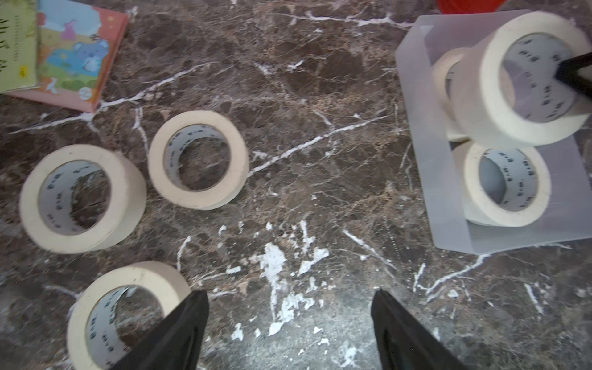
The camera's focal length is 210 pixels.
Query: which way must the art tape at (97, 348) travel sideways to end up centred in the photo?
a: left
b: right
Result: b
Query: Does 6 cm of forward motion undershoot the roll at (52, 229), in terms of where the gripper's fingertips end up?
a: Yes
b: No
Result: a
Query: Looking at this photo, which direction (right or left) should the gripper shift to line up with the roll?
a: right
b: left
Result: b
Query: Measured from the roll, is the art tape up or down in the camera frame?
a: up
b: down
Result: b
